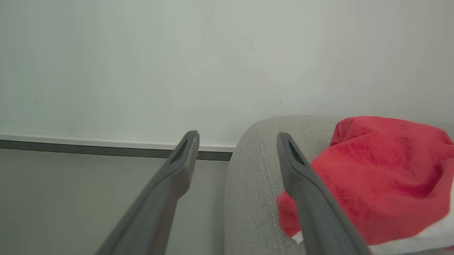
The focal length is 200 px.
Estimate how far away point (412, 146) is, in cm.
17.5
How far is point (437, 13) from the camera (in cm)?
50.7
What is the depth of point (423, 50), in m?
0.563
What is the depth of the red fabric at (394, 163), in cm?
17.4
